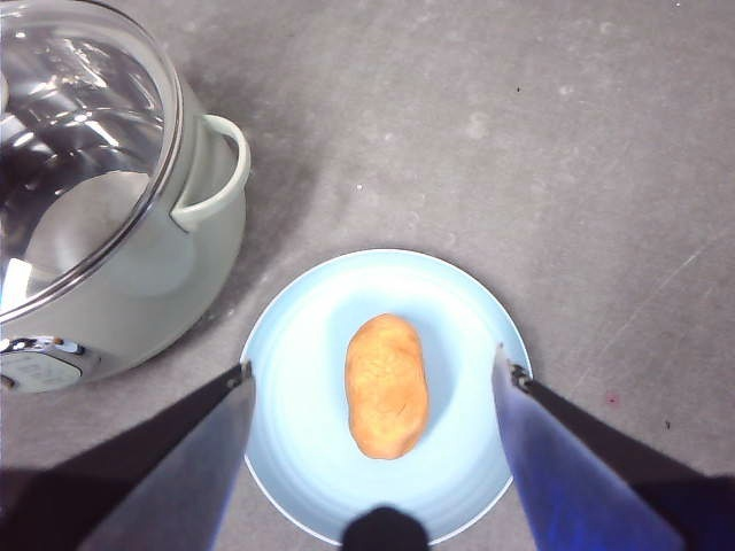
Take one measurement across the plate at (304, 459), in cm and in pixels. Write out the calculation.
Real size ≈ 17.3 cm
Opposite edges: (385, 249), (385, 504)
Apparent size = 504 - 249 = 255 px
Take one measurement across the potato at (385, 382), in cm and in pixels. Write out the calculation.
Real size ≈ 8.7 cm
Opposite edges: (379, 316), (393, 458)
Apparent size = √((393 - 379)² + (458 - 316)²) = 143 px
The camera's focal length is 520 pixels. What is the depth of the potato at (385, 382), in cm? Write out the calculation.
Distance from the camera = focal length × real size / apparent size = 520 × 8.7 / 143 = 31.6 cm
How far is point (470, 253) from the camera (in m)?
0.403
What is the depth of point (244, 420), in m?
0.105
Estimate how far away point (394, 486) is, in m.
0.337
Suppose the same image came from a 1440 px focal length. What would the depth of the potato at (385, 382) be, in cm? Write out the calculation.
Distance from the camera = focal length × real size / apparent size = 1440 × 8.7 / 143 = 87.6 cm
